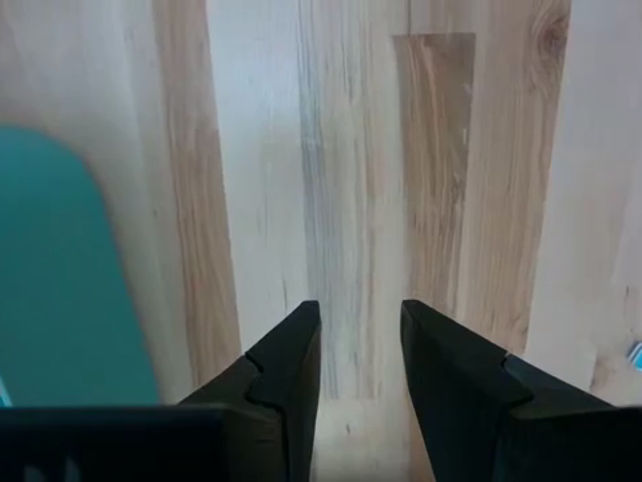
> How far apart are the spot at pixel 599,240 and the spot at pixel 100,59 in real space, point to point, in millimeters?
Looks like 283 mm.
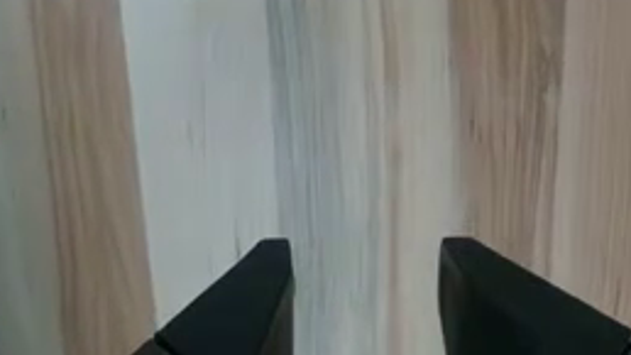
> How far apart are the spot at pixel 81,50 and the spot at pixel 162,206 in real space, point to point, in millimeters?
Looks like 55 mm.
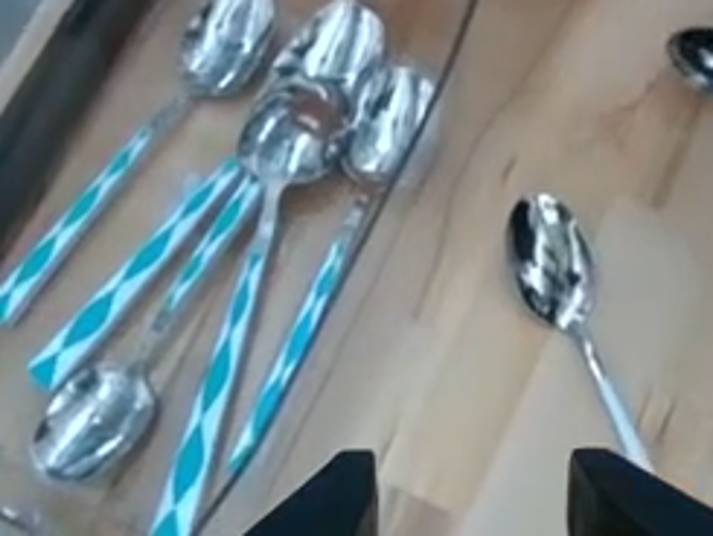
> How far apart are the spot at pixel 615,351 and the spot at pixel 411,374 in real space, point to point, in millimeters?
Looks like 81 mm.
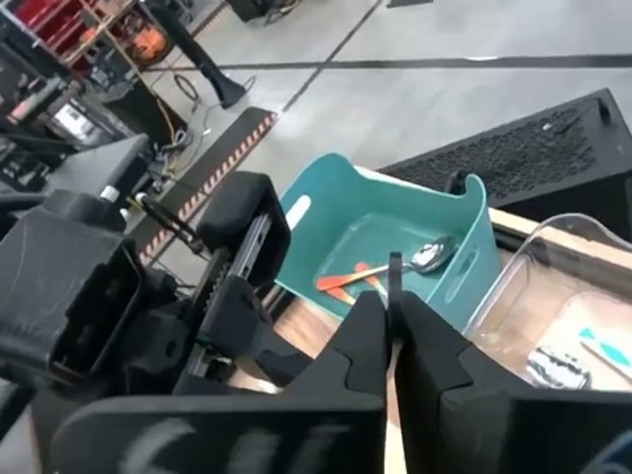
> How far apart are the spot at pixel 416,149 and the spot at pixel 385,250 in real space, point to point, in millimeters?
Looks like 1528 mm.
